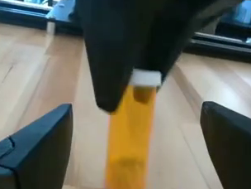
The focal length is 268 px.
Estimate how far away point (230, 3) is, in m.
0.150
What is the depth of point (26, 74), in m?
0.259
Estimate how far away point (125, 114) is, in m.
0.135
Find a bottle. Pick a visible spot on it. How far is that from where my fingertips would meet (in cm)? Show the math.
Where the fingertips would meet: pixel (137, 115), depth: about 11.0 cm
Bottle: pixel (131, 140), depth: about 13.9 cm
Ahead = object depth - fingertip depth = 13.9 - 11.0 = 2.9 cm
Right of the fingertips: about 0.0 cm
Down from the fingertips: about 1.8 cm
Total distance = sqrt(ahead^2 + right^2 + down^2) = sqrt(2.9^2 + 0.0^2 + 1.8^2) = 3.4 cm
